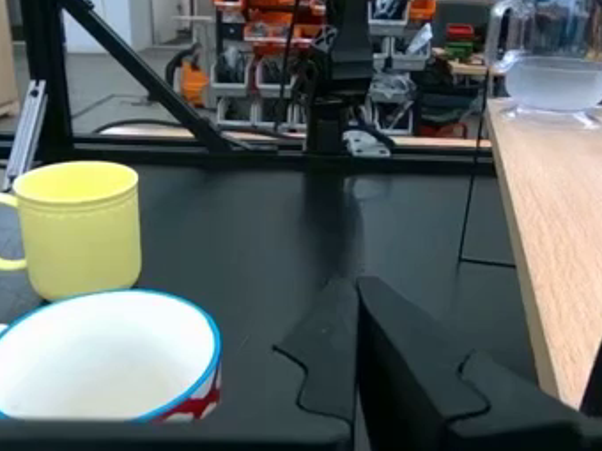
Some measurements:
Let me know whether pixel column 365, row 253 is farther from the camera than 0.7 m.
No
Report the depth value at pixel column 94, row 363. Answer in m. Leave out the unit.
0.23
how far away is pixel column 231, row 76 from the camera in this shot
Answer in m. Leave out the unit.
2.64
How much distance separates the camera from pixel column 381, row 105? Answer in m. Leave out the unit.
2.62
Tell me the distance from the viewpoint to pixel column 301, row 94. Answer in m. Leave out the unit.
0.75
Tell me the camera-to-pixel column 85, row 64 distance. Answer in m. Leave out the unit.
4.33
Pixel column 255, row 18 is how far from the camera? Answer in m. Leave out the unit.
2.57
